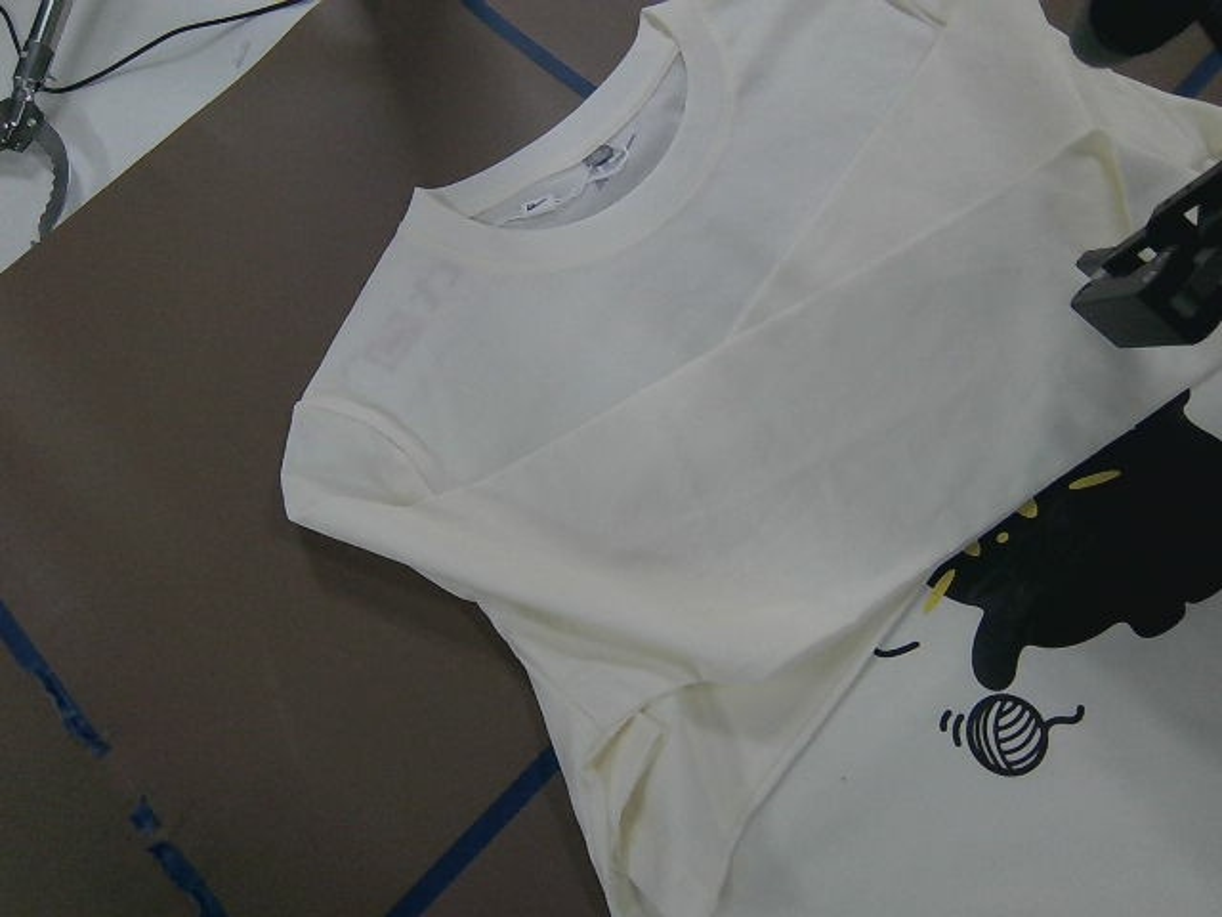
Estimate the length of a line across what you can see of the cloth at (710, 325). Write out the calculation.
Physical span ≈ 29.6 cm
Opposite edges: (522, 152), (953, 549)
Apparent span = √((953 - 522)² + (549 - 152)²) = 586 px
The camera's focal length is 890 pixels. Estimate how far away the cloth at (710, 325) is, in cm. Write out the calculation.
Depth = focal length × physical span / apparent span = 890 × 29.6 / 586 = 45.0 cm
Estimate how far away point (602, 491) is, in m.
0.407
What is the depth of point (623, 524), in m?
0.400
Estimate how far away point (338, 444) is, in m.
0.424
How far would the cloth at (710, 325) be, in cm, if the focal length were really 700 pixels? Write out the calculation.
Depth = focal length × physical span / apparent span = 700 × 29.6 / 586 = 35.4 cm
